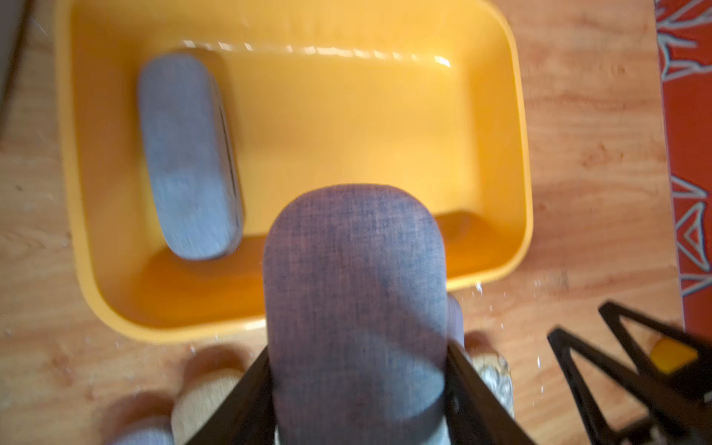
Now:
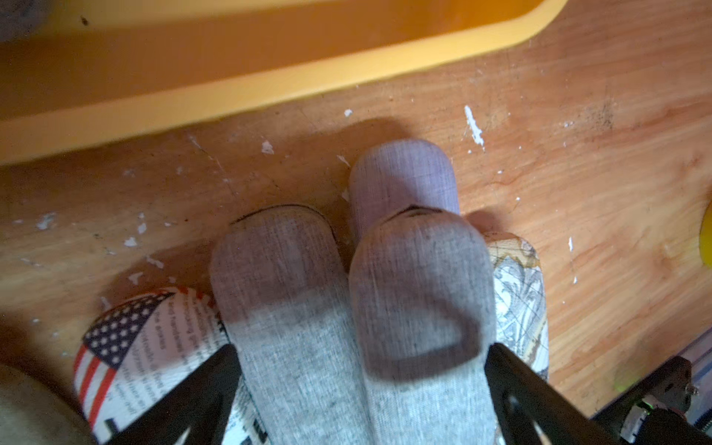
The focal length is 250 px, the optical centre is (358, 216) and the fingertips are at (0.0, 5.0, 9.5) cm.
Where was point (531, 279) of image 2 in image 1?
[504, 383]
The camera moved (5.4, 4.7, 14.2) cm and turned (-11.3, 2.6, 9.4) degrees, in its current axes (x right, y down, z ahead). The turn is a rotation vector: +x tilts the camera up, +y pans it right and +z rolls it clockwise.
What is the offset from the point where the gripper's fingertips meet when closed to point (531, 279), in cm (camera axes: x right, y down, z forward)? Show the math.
Same point in image 1: (504, 383)
Lens distortion: small
With the camera's turn undone = (504, 383) rotated by (11.3, -2.6, -9.4) degrees = (495, 295)
Parallax in x = 495 - 531 = -36 px
Pixels from centre = 495 - 358 = 137 px
Depth = (focal length · move right - pixels from centre · move ahead) / parallax = (250 · 5.4 - 137 · 14.2) / (-36) = (1350 - 1945.4) / (-36) = -595.4 / (-36) = 16.5 cm
Right of the camera ≈ 11.5 cm
Down from the camera ≈ 4.0 cm
From the fingertips = (right, down, depth) - fingertips = (11.5, 4.0, 16.5) - (0.0, 5.0, 9.5) = (11.5, -1.0, 7.0) cm
Would closing now pinch that exact spot? no
